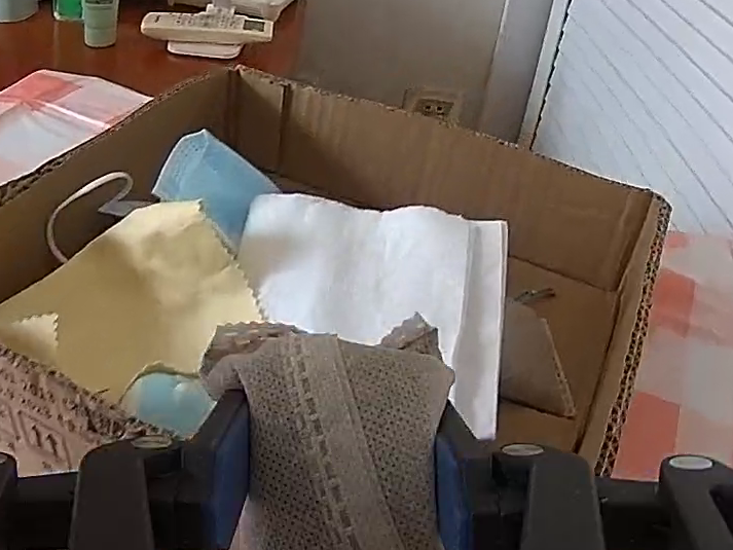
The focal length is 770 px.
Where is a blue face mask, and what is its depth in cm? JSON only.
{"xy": [212, 174], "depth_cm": 32.1}
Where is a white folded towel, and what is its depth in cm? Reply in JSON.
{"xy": [376, 261], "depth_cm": 31.1}
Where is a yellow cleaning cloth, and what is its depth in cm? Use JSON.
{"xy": [119, 292], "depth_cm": 30.8}
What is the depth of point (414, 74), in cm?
108.5
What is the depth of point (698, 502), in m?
0.077
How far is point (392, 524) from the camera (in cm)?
12.2
